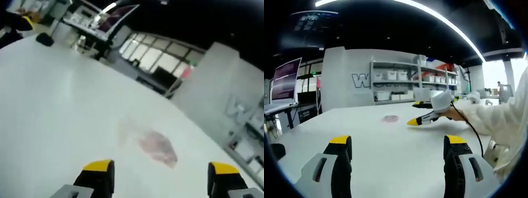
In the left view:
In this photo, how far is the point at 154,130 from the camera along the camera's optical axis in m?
0.31

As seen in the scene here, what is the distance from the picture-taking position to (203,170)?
240 millimetres

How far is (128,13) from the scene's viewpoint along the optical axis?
502mm

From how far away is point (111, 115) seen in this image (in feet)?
0.84

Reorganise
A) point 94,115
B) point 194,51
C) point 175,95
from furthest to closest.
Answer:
point 194,51, point 175,95, point 94,115

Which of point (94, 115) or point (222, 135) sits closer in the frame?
point (94, 115)

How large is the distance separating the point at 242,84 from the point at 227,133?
3.668 ft

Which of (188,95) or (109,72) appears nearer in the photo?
(109,72)

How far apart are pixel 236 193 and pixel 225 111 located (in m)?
2.63

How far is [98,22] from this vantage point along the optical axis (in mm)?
4918

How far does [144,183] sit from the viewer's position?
0.13 meters

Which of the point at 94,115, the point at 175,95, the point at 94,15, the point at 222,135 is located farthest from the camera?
the point at 94,15

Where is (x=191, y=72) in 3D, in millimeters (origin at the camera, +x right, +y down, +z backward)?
(1426, -686, -2580)

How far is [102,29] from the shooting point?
2.066ft

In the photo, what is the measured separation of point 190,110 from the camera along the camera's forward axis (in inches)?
95.59

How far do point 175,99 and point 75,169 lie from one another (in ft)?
9.33

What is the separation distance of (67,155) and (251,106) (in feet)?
9.19

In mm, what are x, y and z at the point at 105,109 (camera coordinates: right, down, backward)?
(-60, 22, -265)

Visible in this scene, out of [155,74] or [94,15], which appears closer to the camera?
[155,74]

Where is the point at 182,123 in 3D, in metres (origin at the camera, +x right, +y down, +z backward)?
(0.268, 0.129, -0.586)

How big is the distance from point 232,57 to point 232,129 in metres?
1.70

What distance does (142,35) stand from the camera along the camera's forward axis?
542.9cm

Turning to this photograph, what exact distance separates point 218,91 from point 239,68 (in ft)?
2.58
